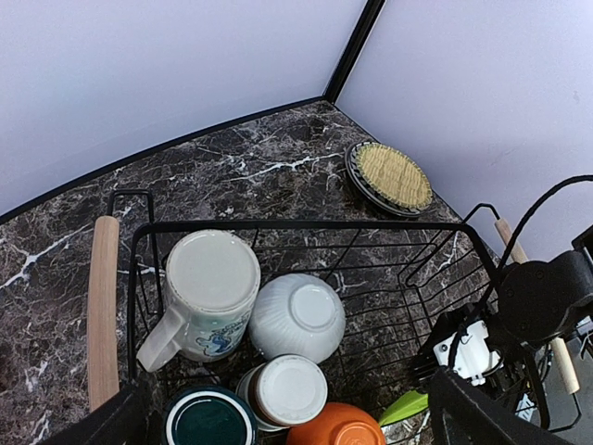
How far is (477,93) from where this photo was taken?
0.587 meters

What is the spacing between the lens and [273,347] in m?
0.323

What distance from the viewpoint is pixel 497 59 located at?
0.519 metres

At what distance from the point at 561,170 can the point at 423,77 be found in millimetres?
391

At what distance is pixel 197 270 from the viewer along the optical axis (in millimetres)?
235

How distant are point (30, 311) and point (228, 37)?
20.17 inches

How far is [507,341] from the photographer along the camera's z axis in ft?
0.775

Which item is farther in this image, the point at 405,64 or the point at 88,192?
the point at 405,64

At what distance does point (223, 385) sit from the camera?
331 mm

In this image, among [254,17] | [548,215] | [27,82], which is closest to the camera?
[27,82]

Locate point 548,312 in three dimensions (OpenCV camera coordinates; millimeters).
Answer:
(177, 60, 159)

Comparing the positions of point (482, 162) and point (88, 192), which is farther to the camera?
point (482, 162)

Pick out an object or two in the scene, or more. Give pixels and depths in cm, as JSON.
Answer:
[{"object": "woven yellow plate", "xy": [393, 177], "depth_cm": 62.3}]

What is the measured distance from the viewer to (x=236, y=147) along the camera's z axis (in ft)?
1.892

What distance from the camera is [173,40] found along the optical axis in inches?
15.88

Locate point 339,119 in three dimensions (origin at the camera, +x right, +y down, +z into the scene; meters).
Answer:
(0.127, -0.260, 0.757)

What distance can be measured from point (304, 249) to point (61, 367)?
375 millimetres

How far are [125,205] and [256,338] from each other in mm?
274
